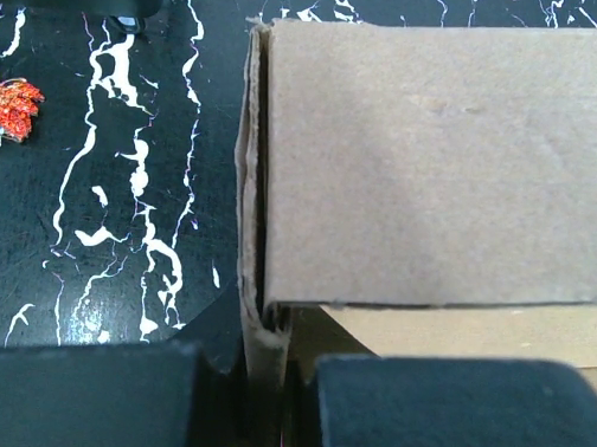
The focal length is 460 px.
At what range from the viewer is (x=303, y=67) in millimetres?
77

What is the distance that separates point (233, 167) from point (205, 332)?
165mm

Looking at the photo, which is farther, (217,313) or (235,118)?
(235,118)

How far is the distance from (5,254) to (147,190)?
7.2 cm

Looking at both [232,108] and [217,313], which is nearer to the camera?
[217,313]

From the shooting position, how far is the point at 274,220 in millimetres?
62

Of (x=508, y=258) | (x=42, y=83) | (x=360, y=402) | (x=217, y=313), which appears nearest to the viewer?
(x=360, y=402)

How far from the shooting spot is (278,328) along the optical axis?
0.060 m

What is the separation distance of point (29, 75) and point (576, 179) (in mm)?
241

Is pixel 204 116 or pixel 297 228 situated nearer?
pixel 297 228

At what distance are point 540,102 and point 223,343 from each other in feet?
0.206

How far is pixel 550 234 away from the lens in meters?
0.062

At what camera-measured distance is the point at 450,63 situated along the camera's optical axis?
7.9 centimetres

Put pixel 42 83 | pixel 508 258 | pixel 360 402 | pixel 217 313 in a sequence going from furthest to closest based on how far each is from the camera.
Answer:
pixel 42 83 → pixel 217 313 → pixel 508 258 → pixel 360 402

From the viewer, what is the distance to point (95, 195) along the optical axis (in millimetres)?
219

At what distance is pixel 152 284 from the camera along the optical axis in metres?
0.219

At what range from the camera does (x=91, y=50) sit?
0.228 m

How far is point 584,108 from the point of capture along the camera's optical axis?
2.94 inches

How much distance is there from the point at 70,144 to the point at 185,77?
66 mm

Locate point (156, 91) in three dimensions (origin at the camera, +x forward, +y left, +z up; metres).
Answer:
(0.231, 0.072, 0.067)

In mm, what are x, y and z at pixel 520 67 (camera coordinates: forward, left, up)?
(79, -38, 27)

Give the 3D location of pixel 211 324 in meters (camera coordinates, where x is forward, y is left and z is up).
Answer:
(0.079, 0.015, -0.017)
